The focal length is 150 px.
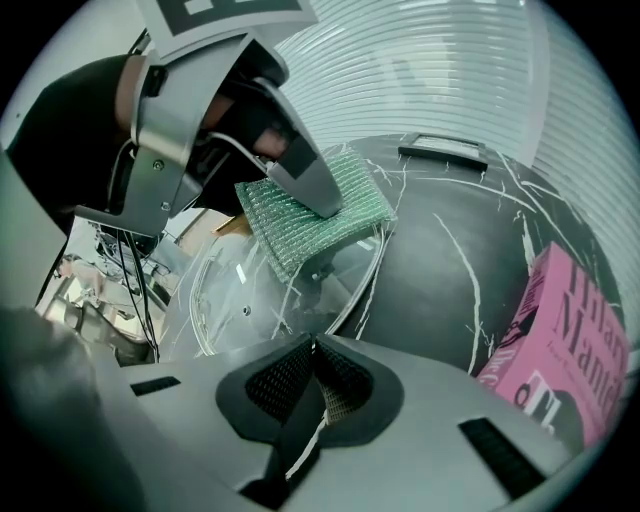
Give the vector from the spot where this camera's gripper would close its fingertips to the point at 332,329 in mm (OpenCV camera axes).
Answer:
(18, 4, 8)

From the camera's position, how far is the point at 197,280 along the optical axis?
238mm

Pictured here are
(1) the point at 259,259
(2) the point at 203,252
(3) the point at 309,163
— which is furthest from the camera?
(2) the point at 203,252

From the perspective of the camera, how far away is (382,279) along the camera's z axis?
123 millimetres

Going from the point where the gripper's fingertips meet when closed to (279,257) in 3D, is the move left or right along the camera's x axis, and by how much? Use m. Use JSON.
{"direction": "left", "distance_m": 0.026}

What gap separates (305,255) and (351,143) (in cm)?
37.9

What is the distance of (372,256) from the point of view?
137 millimetres

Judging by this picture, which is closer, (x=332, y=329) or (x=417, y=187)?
(x=332, y=329)

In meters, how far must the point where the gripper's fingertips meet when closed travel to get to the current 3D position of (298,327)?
0.02

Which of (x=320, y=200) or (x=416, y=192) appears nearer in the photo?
(x=320, y=200)

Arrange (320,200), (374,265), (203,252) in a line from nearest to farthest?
1. (320,200)
2. (374,265)
3. (203,252)

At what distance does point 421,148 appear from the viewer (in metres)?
0.19

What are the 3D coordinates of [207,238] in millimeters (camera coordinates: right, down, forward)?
(-287, -52, 330)

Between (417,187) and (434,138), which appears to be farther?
(434,138)

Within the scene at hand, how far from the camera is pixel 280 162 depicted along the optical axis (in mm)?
68

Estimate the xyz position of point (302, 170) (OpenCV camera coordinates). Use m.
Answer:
(-0.009, -0.050, 0.077)

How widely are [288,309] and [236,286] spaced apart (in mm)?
93

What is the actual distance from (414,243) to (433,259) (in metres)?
0.02

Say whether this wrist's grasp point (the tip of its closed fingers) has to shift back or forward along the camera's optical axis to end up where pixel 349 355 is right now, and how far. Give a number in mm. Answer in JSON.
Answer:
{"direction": "back", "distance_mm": 36}

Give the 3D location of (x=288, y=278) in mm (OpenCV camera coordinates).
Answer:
(-26, 16, 123)

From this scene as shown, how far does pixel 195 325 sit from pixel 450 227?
34.5 cm

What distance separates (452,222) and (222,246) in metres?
0.36

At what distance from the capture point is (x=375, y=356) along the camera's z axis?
0.220ft

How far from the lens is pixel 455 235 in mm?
115

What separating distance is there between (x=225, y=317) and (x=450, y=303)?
23.1 centimetres

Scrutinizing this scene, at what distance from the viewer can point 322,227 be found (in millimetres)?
124

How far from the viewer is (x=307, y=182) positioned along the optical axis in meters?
0.08
